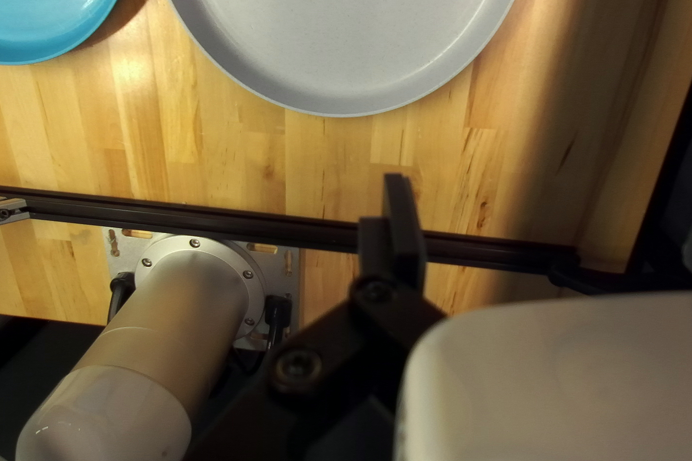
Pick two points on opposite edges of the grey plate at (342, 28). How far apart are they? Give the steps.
Actual size ≈ 21.3 cm
Edge pixels: (190, 31), (494, 31)
Size in pixels = 494 - 190 = 304 px
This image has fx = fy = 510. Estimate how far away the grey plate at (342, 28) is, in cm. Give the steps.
Depth = focal length × actual size / size in pixels = 510 × 21.3 / 304 = 35.7 cm
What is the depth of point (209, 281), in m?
0.42
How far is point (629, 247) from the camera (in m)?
0.42
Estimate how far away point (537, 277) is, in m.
0.44
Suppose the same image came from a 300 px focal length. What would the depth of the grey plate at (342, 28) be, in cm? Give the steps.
Depth = focal length × actual size / size in pixels = 300 × 21.3 / 304 = 21.0 cm
